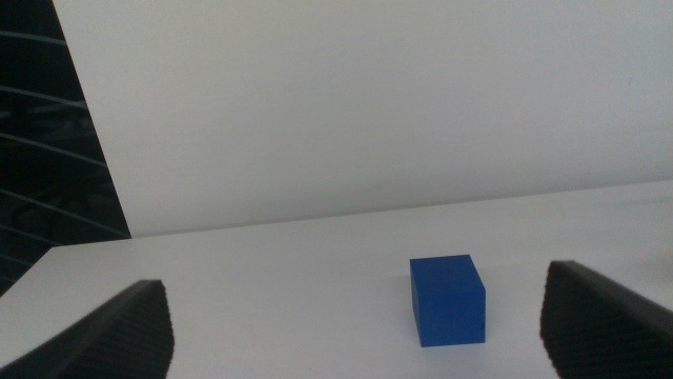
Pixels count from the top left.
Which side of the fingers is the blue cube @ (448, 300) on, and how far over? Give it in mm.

My estimate is 78 mm to the right.

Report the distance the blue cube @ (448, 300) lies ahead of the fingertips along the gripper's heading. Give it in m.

Roughly 0.196 m ahead of the tips.

